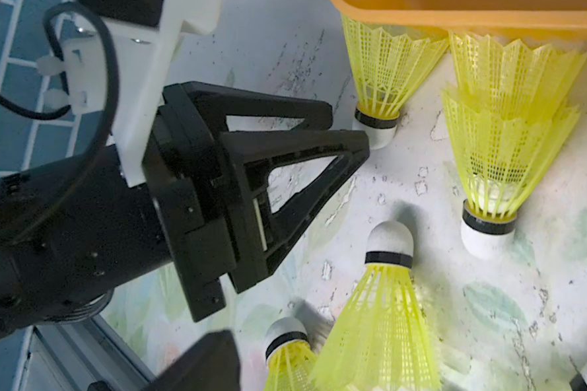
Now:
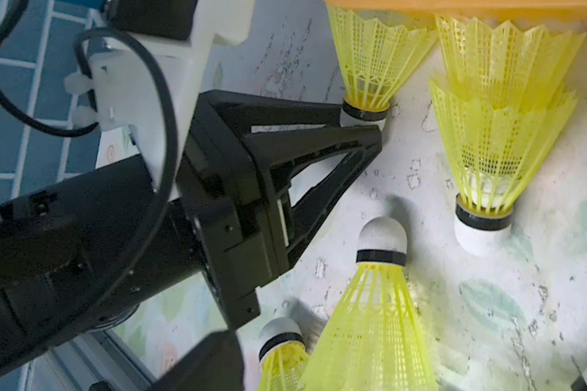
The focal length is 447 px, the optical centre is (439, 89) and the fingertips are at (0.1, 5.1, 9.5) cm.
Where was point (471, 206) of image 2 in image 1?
[478, 211]
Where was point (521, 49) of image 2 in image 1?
[530, 65]
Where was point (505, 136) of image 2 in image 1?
[512, 145]
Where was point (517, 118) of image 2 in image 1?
[524, 129]
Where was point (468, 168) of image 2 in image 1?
[476, 175]
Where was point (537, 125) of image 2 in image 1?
[542, 136]
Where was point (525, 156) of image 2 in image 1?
[530, 165]
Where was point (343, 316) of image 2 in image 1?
[351, 316]
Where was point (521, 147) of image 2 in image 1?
[527, 156]
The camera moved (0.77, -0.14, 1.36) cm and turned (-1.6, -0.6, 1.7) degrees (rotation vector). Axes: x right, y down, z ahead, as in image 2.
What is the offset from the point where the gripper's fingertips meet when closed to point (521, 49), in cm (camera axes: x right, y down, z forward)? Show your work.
Match in image 1: (530, 65)
Lens distortion: small
Corrected for the turn = (530, 65) rotated by (1.6, 0.6, -1.7) degrees = (534, 50)
Shift in x = 534 - 521 = 13 px
Pixels from centre = 534 - 439 = 95 px
Depth = (focal length * move right - pixels from centre * move ahead) / shift = (447 * 0.77 - 95 * 1.36) / 13 = (344.19 - 129.2) / 13 = 214.99 / 13 = 16.5 cm
Right of the camera = (x - centre x) * depth / focal length = (521 - 439) * 16.5 / 447 = 3.0 cm
Down from the camera = (y - centre y) * depth / focal length = (49 - 89) * 16.5 / 447 = -1.5 cm
From the fingertips = (right, down, depth) - fingertips = (3.0, -1.5, 16.5) - (0.1, 5.1, 9.5) = (2.9, -6.6, 7.0) cm
Between the fingers? no
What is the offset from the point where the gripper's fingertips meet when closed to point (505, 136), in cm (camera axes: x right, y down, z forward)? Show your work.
Match in image 1: (512, 145)
Lens distortion: small
Corrected for the turn = (512, 145) rotated by (1.6, 0.6, -1.7) degrees = (518, 130)
Shift in x = 518 - 505 = 13 px
Pixels from centre = 518 - 439 = 79 px
Depth = (focal length * move right - pixels from centre * move ahead) / shift = (447 * 0.77 - 79 * 1.36) / 13 = (344.19 - 107.44) / 13 = 236.75 / 13 = 18.2 cm
Right of the camera = (x - centre x) * depth / focal length = (505 - 439) * 18.2 / 447 = 2.7 cm
Down from the camera = (y - centre y) * depth / focal length = (136 - 89) * 18.2 / 447 = 1.9 cm
From the fingertips = (right, down, depth) - fingertips = (2.7, 1.9, 18.2) - (0.1, 5.1, 9.5) = (2.6, -3.2, 8.7) cm
Between the fingers? no
